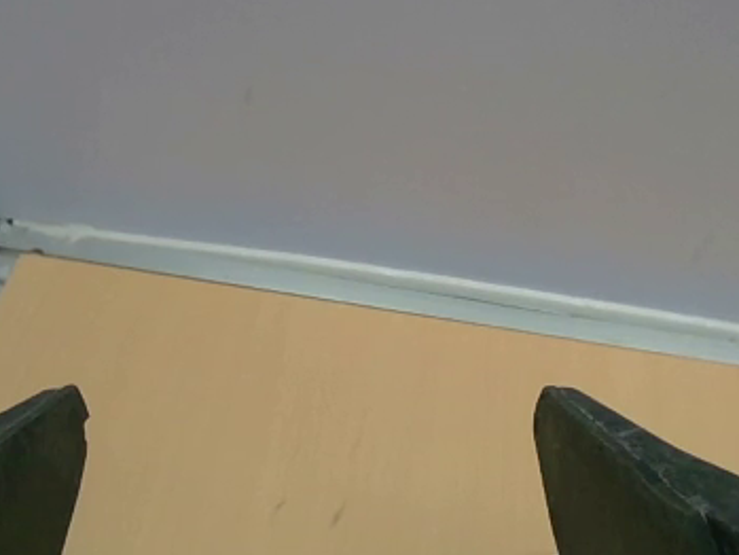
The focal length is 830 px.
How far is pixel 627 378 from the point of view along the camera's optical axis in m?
0.55

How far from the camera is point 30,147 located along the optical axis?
0.56 meters

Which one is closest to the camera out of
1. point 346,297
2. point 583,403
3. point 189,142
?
point 583,403

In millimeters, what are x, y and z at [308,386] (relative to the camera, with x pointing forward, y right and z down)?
(526, -40, 70)

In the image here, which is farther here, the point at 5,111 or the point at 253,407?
the point at 5,111

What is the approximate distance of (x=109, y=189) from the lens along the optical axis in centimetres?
58.3

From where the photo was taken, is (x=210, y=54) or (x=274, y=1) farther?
(x=210, y=54)

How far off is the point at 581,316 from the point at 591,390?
0.07 metres

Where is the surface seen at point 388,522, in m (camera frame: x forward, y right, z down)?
(0.467, 0.011, 0.139)

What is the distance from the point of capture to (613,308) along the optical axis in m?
0.59

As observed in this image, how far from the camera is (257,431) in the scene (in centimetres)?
50.1

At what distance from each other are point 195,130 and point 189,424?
18.8 centimetres

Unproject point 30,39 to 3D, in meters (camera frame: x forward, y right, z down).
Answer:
(0.502, -0.206, -0.145)

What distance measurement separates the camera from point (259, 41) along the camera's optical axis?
48.0 centimetres

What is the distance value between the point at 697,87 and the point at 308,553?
33.4 cm

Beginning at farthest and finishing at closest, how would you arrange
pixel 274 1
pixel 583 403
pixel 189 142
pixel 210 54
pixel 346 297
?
pixel 346 297, pixel 189 142, pixel 210 54, pixel 274 1, pixel 583 403

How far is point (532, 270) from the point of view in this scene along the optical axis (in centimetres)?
58.2

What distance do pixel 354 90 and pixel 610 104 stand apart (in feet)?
0.48

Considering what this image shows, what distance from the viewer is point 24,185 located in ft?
1.95

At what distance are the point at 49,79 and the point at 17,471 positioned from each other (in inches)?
18.00

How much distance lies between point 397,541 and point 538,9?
29.8cm

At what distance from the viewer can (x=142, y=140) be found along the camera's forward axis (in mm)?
548

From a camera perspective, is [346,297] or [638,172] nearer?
[638,172]
